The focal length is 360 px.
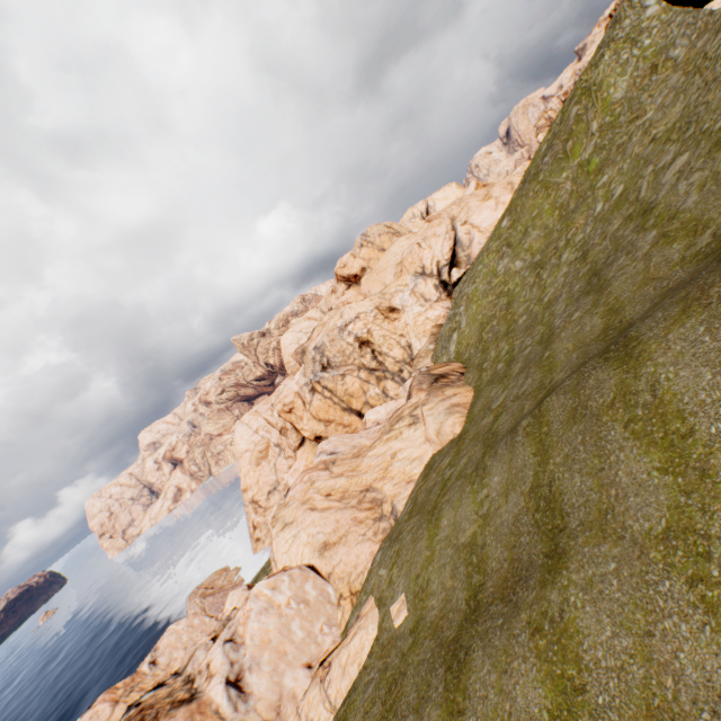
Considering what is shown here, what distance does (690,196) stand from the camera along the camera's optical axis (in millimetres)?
13477

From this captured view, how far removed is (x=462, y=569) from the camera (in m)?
11.6

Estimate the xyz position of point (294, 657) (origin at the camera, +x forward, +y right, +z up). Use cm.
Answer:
(1584, -290, -1304)

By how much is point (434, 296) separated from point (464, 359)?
18.8m

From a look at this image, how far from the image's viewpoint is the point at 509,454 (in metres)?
12.4

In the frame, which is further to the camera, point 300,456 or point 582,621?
point 300,456

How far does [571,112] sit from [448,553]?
36.5m

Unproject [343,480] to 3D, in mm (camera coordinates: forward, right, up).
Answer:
(25797, -1250, -8586)

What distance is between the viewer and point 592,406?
8828 millimetres

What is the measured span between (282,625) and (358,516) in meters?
6.92

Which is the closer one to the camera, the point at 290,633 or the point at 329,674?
the point at 329,674

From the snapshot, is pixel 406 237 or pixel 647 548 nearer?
pixel 647 548

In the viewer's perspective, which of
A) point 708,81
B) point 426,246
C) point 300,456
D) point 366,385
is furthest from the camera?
point 300,456

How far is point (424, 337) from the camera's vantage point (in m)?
46.4

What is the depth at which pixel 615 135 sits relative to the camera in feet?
82.6

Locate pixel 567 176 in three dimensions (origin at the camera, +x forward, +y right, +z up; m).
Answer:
(28.88, 16.56, 14.75)

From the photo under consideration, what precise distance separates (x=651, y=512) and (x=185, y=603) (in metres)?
78.9

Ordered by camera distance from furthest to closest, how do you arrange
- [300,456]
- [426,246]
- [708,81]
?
[300,456]
[426,246]
[708,81]

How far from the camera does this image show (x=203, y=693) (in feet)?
47.9

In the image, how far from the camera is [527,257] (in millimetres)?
29969

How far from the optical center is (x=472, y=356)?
30.4 metres

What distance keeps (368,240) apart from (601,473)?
2565 inches

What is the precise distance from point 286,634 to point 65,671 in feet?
309
